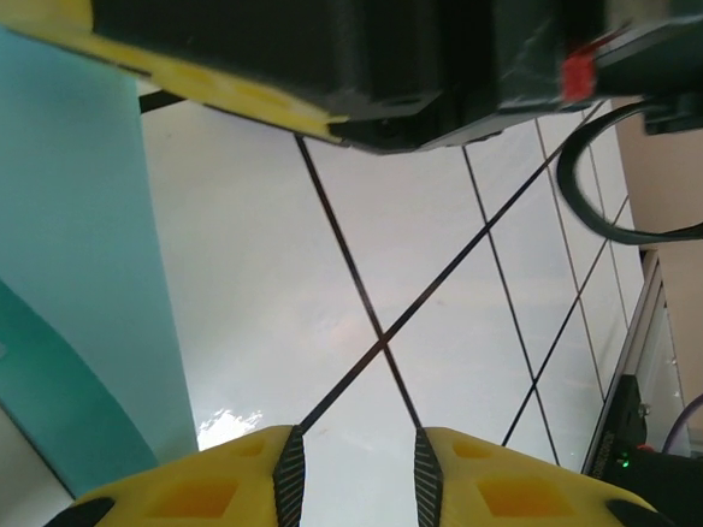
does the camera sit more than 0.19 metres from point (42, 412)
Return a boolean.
False
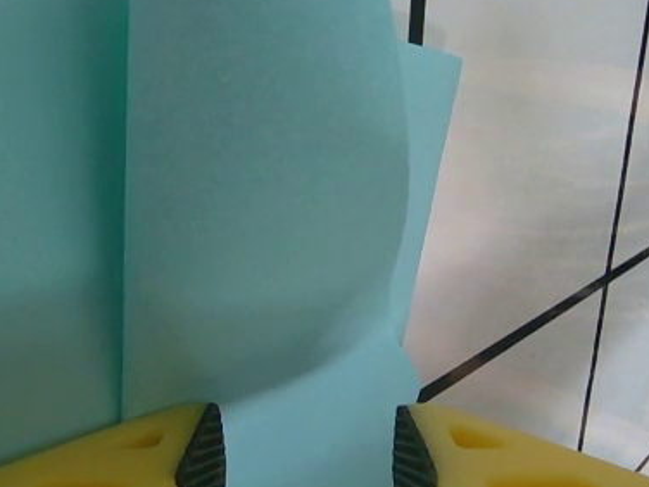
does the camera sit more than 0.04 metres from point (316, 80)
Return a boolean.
True
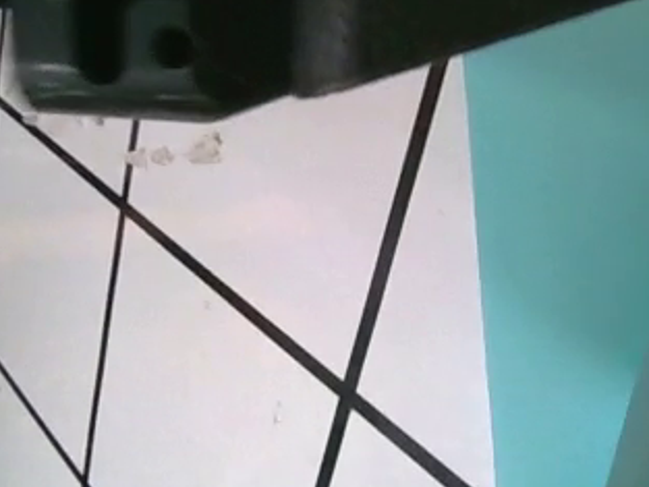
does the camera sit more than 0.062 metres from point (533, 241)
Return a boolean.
True
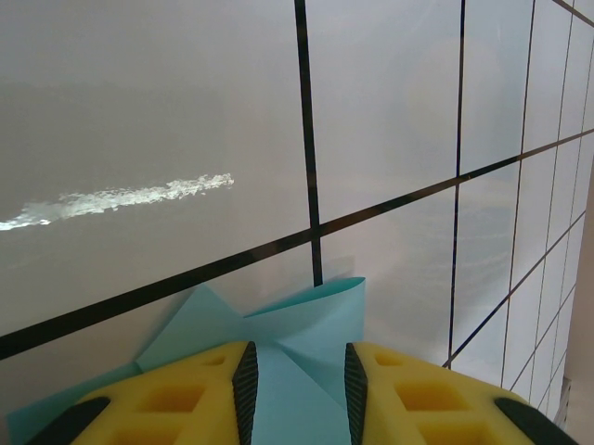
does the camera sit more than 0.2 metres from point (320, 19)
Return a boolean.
False
